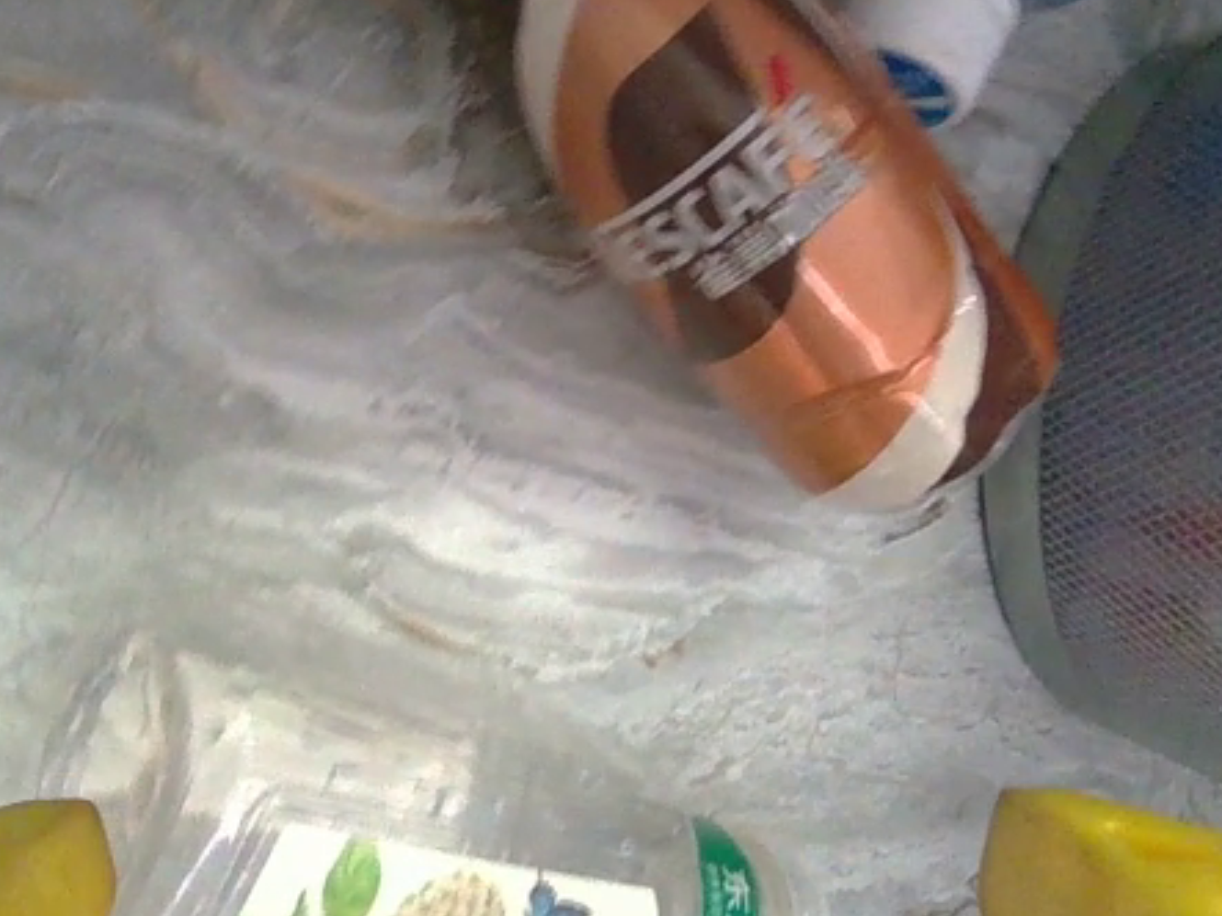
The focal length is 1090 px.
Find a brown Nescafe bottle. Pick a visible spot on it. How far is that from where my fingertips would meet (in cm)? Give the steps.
Where the fingertips would meet: pixel (541, 855), depth: about 9.3 cm
Brown Nescafe bottle: pixel (748, 177), depth: about 16.6 cm
Ahead = object depth - fingertip depth = 16.6 - 9.3 = 7.3 cm
Right of the fingertips: about 3.3 cm
Down from the fingertips: about -7.7 cm
Total distance = sqrt(ahead^2 + right^2 + down^2) = sqrt(7.3^2 + 3.3^2 + (-7.7)^2) = 11.1 cm
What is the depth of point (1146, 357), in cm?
24.6
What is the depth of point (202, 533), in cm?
18.7
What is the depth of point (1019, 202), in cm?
27.6
